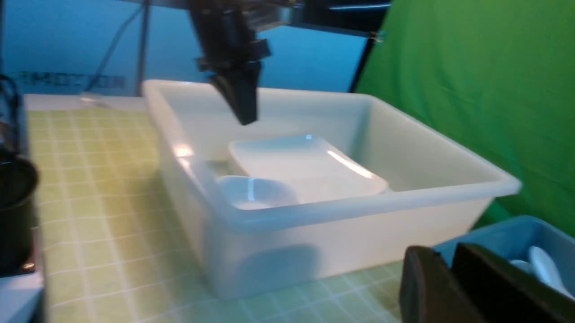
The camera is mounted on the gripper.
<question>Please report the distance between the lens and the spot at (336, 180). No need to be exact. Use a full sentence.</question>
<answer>The camera's distance to the spot at (336, 180) comes out to 78 centimeters.</answer>
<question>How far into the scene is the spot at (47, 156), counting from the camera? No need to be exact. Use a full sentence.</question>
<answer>The camera's distance to the spot at (47, 156) comes out to 66 centimeters.</answer>
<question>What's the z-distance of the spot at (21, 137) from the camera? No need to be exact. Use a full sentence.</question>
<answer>The camera sees the spot at (21, 137) at a depth of 71 centimeters.</answer>
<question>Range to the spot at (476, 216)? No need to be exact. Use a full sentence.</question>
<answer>The scene depth at the spot at (476, 216) is 66 centimeters.</answer>
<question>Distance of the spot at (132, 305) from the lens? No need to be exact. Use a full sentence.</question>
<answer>The range from the camera to the spot at (132, 305) is 45 centimeters.</answer>
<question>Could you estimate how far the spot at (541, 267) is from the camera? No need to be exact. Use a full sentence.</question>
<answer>From the lens, the spot at (541, 267) is about 63 centimeters away.</answer>
